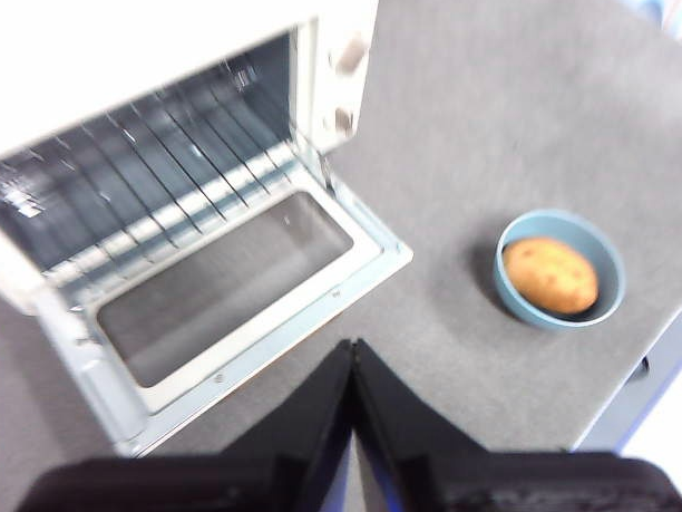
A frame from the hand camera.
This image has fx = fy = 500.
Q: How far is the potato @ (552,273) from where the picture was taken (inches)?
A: It's roughly 18.6 in from the lens.
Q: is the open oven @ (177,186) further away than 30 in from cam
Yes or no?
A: No.
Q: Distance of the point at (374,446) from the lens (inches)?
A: Maybe 3.5 in.
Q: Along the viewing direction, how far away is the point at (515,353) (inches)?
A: It's about 19.2 in away.
